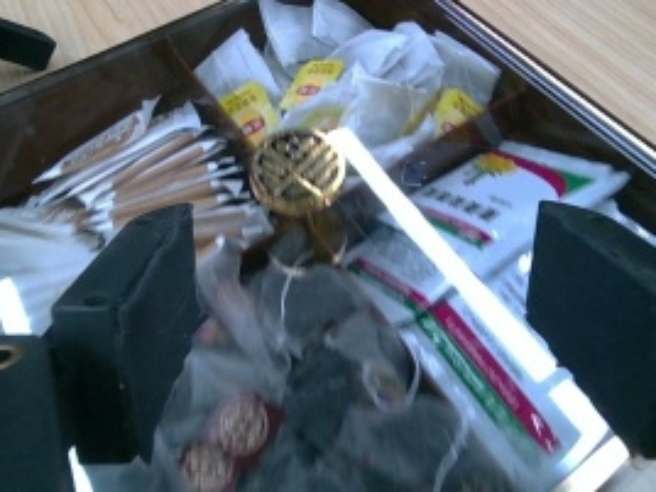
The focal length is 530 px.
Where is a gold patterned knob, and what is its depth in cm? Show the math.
Location: (297, 170)
Endpoints: (250, 173), (343, 173)
Size in the image = 343 - 250 = 93 px
Physical size ≈ 3.2 cm
Depth = focal length * physical size / size in the image = 530 * 3.2 / 93 = 18.2 cm
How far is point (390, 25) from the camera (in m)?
0.296
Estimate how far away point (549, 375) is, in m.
0.173
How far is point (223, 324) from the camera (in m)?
0.181
